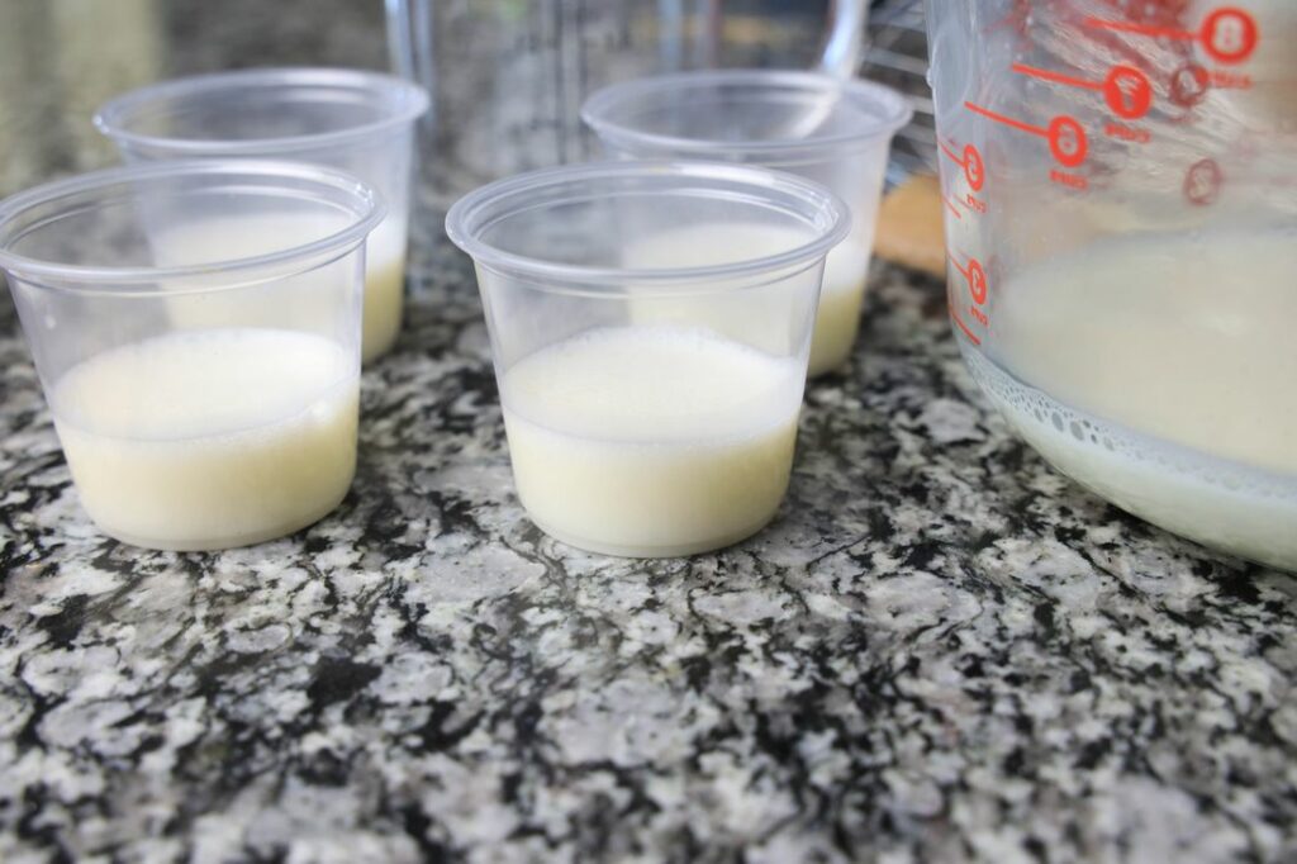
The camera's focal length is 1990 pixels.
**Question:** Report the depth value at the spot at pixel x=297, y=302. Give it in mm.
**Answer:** 379

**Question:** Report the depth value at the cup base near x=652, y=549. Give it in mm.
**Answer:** 366

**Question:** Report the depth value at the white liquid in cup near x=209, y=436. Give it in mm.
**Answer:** 362

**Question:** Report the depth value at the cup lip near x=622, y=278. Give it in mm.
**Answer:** 335

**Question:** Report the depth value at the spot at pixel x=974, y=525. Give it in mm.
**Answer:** 378

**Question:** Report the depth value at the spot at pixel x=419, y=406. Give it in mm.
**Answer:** 432

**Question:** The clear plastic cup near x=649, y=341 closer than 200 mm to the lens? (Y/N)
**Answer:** N.

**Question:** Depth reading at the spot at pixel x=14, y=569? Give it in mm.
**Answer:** 369

